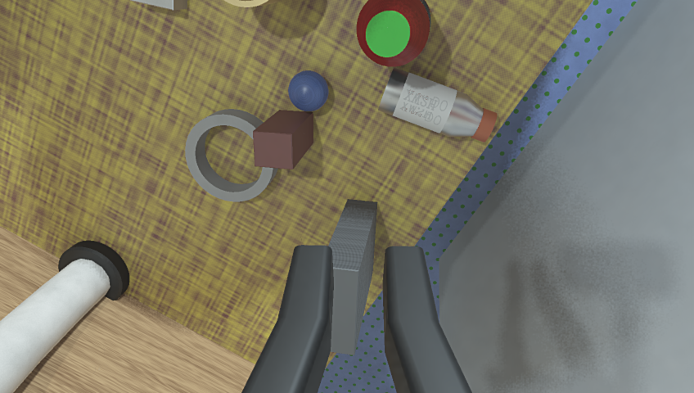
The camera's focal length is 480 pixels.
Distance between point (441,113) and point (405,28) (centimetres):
12.9
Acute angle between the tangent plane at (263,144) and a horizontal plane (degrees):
0
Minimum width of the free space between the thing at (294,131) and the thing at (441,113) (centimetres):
7.1
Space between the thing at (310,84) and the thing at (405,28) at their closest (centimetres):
6.1
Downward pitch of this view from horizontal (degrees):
64
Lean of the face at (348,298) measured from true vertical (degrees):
90
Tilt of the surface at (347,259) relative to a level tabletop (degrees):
90
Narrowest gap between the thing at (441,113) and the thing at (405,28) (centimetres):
1.2
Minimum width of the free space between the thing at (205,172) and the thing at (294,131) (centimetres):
0.5
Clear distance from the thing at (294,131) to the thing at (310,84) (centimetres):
0.6
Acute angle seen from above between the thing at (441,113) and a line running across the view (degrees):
18
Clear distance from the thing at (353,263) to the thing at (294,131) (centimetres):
7.3
